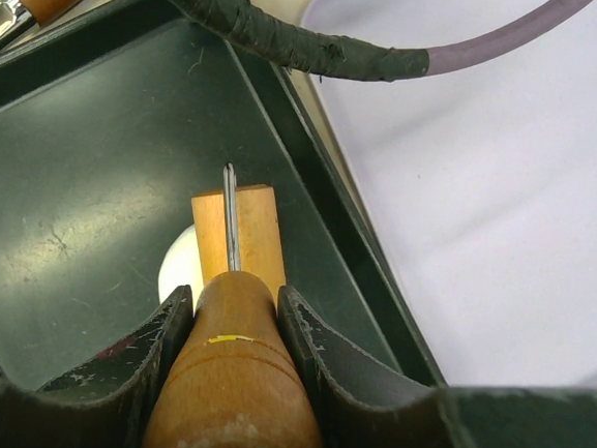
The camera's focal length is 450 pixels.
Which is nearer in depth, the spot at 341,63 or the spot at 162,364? the spot at 162,364
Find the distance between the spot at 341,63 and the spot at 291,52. around 0.5 inches
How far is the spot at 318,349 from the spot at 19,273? around 8.8 inches
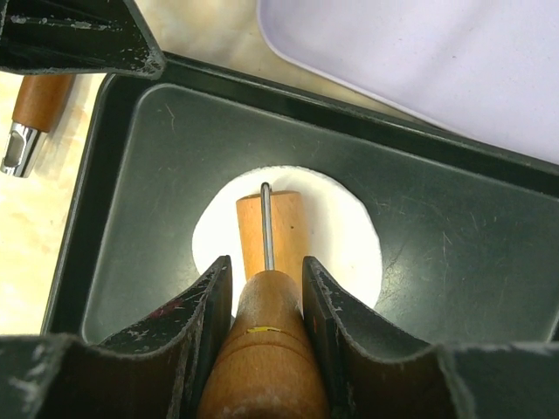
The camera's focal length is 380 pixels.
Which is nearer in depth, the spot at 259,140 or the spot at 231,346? the spot at 231,346
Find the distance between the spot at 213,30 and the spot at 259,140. around 3.1 inches
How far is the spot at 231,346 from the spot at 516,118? around 9.3 inches
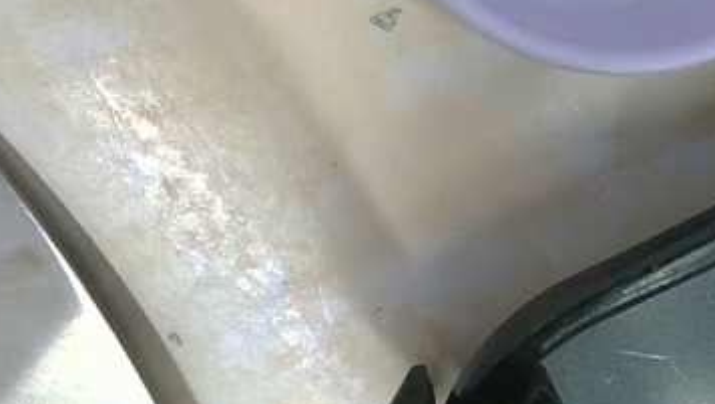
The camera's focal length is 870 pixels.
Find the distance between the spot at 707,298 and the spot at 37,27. around 4.3 inches
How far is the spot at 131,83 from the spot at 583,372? around 3.4 inches
